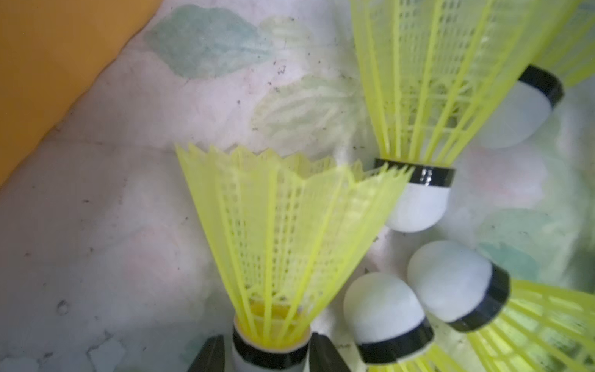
Of the two, the point at 518,126 and the point at 271,348, which is closest to the camera? -> The point at 271,348.
Is the point at 295,329 further away from the camera than the point at 527,268? -> No.
distance camera the point at 200,322
[mm] No need to be exact. Don't use digits. -> Ninety-three millimetres.
Report the depth value at the point at 84,167. [mm] No need to be exact. Don't use digits. -> Eighty-nine millimetres.
Tell me how far it is between the point at 527,268 and the point at 518,126. [mm] No need to be exact. Don't use digits. -> Fifty-nine millimetres.
How far into the scene is the point at 233,298, counting from the camera? [mm] No need to be exact. Don't use digits. -> Seventy-seven millimetres.
